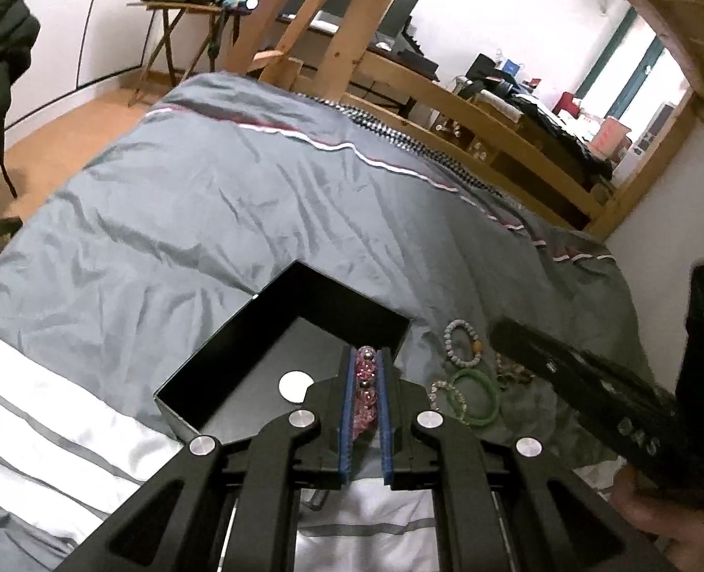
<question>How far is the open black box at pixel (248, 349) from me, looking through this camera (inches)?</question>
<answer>10.2in.</answer>
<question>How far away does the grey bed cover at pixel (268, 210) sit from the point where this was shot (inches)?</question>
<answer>14.6in.</answer>
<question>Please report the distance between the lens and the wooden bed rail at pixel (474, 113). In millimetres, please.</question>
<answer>776mm.</answer>
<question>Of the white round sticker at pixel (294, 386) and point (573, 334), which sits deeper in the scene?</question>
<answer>Point (573, 334).</answer>
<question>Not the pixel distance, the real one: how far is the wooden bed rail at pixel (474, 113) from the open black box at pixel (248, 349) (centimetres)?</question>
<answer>88.0cm.</answer>
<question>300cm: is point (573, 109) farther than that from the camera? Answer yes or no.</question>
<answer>No.</answer>
